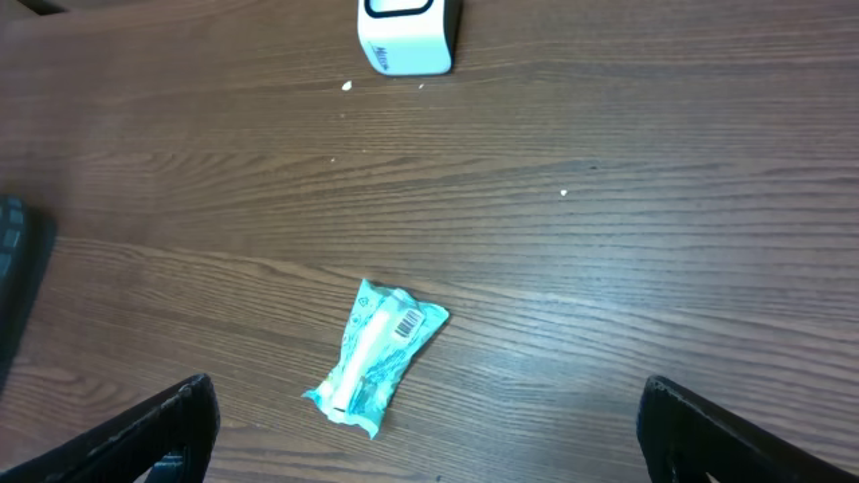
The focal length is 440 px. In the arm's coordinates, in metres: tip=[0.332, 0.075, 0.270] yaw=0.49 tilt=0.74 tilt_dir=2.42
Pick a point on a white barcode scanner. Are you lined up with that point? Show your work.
White barcode scanner: pixel (407, 27)
Spot straight below the gripper: (531, 366)
Offset right in the picture ~ -0.093 m
Offset up in the picture ~ 0.304 m
Picture right, in the arm's axes = (cos(yaw), sin(yaw)) = (cos(0.49), sin(0.49)) = (0.882, 0.471)
Picture up, in the arm's axes = (-sin(yaw), cos(yaw)) = (-0.471, 0.882)
Move = offset right * picture right + offset up * picture up = -0.093 * (0.882, 0.471) + 0.304 * (-0.471, 0.882) = (-0.225, 0.224) m
Target = tip + move = (0.332, 0.075) + (-0.225, 0.224) = (0.107, 0.299) m
Distance to move = sqrt((-0.225)**2 + 0.224**2) = 0.317 m
Lined up (within 0.02 m)? 0.317 >= 0.02, so no
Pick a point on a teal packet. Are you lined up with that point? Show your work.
Teal packet: pixel (392, 324)
Spot straight below the gripper: (531, 366)
Offset right in the picture ~ -0.109 m
Offset up in the picture ~ 0.033 m
Picture right, in the arm's axes = (cos(yaw), sin(yaw)) = (cos(0.49), sin(0.49)) = (0.882, 0.471)
Picture up, in the arm's axes = (-sin(yaw), cos(yaw)) = (-0.471, 0.882)
Move = offset right * picture right + offset up * picture up = -0.109 * (0.882, 0.471) + 0.033 * (-0.471, 0.882) = (-0.112, -0.022) m
Target = tip + move = (0.332, 0.075) + (-0.112, -0.022) = (0.220, 0.053) m
Distance to move = sqrt((-0.112)**2 + (-0.022)**2) = 0.114 m
Lined up (within 0.02 m)? 0.114 >= 0.02, so no
